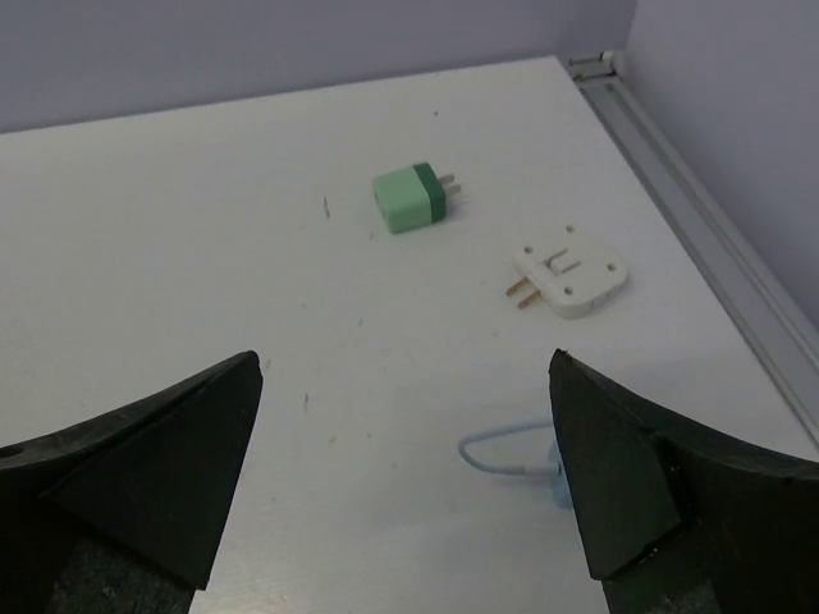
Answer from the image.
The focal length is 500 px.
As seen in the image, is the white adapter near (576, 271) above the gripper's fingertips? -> Yes
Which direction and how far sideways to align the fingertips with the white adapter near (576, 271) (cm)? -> 10 cm to the right
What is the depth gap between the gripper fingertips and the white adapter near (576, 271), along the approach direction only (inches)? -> Approx. 6 in
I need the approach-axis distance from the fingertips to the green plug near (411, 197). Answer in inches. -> Approx. 8 in
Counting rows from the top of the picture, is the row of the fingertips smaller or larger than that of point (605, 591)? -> Smaller
